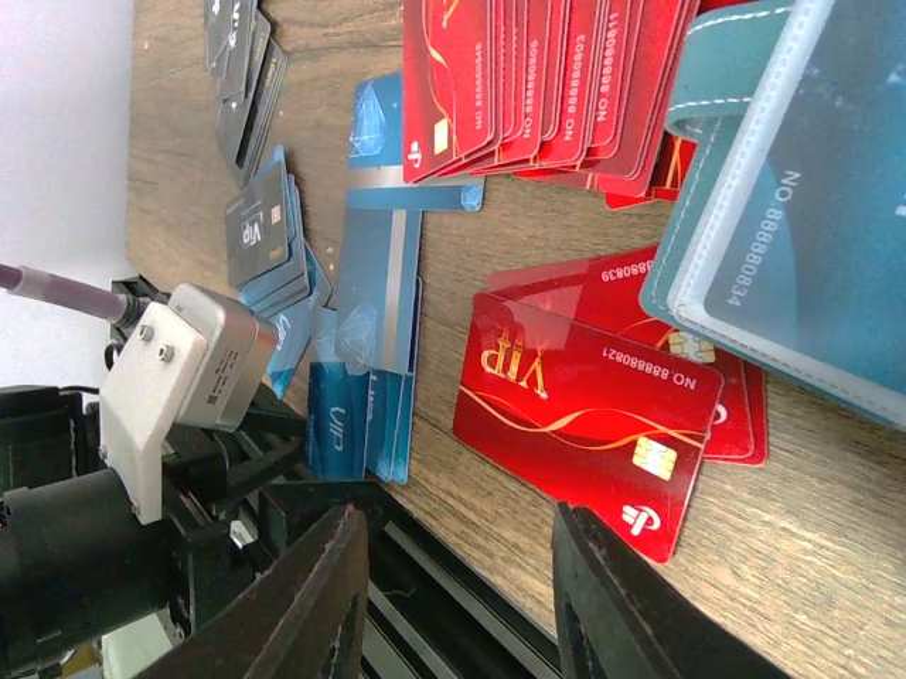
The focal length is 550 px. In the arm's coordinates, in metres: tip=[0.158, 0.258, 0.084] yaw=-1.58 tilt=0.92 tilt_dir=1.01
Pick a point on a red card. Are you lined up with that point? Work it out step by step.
Red card: pixel (596, 416)
Going straight down, the gripper lands at: (664, 473)
Error right in the picture ~ -0.020 m
Error up in the picture ~ 0.013 m
Picture right, in the arm's axes = (cos(yaw), sin(yaw)) = (cos(-1.58), sin(-1.58)) = (-0.009, -1.000)
Picture up, in the arm's axes = (-sin(yaw), cos(yaw)) = (1.000, -0.009)
Move = error right * picture right + error up * picture up = -0.020 * (-0.009, -1.000) + 0.013 * (1.000, -0.009) = (0.013, 0.020) m
Target = tip + move = (0.158, 0.258) + (0.013, 0.020) = (0.171, 0.278) m
Length of the move = sqrt(0.013**2 + 0.020**2) = 0.024 m
Lined up (within 0.02 m)? 0.024 >= 0.02, so no
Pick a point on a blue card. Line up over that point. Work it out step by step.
Blue card: pixel (378, 260)
Going straight down, the gripper lands at: (664, 473)
Error right in the picture ~ -0.125 m
Error up in the picture ~ 0.067 m
Picture right, in the arm's axes = (cos(yaw), sin(yaw)) = (cos(-1.58), sin(-1.58)) = (-0.009, -1.000)
Picture up, in the arm's axes = (-sin(yaw), cos(yaw)) = (1.000, -0.009)
Move = error right * picture right + error up * picture up = -0.125 * (-0.009, -1.000) + 0.067 * (1.000, -0.009) = (0.068, 0.124) m
Target = tip + move = (0.158, 0.258) + (0.068, 0.124) = (0.226, 0.382) m
Length of the move = sqrt(0.068**2 + 0.124**2) = 0.141 m
Lined up before moving (within 0.02 m)? 0.141 >= 0.02, so no
